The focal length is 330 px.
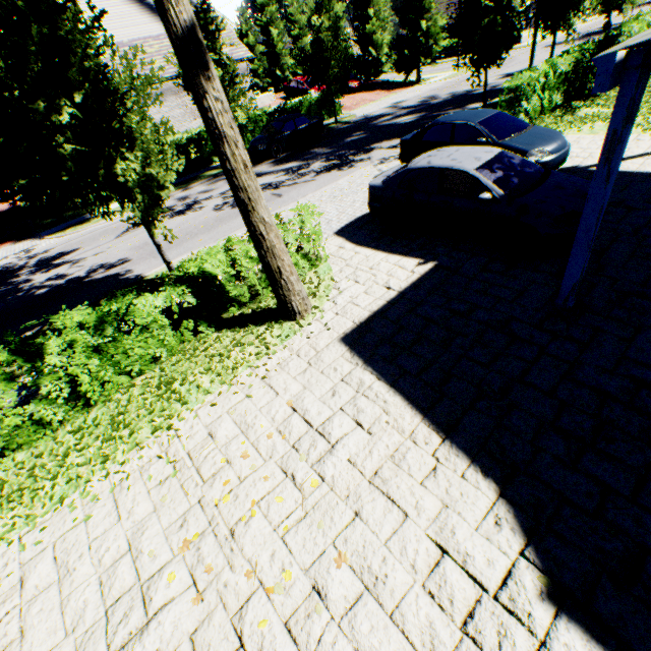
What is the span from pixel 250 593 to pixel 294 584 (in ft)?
1.48

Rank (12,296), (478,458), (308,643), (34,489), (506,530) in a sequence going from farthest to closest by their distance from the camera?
(12,296) > (34,489) > (478,458) > (506,530) > (308,643)

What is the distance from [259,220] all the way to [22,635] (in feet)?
18.8

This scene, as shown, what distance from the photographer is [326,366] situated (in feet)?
17.7

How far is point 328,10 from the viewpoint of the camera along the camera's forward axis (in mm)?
18562

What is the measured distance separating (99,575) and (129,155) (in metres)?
7.64

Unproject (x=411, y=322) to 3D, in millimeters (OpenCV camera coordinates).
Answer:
(1518, -45, 5750)

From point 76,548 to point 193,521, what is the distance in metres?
1.49

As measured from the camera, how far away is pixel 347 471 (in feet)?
13.0

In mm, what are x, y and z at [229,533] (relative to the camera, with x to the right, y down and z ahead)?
(-1098, 2375, 3717)

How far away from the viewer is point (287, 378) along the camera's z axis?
5.36 meters

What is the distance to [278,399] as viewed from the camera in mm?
5074

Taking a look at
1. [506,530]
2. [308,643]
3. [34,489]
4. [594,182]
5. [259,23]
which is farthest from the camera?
[259,23]

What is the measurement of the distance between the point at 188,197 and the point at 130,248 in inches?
212

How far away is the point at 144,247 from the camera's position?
11867 millimetres

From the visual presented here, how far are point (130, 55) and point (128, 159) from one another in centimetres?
1985

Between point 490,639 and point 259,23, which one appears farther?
point 259,23

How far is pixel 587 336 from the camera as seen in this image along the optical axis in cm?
474

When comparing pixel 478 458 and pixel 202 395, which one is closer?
pixel 478 458

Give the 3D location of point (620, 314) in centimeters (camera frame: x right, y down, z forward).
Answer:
(445, -16, 491)

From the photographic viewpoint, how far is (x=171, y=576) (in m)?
3.51

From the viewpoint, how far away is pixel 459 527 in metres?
3.29
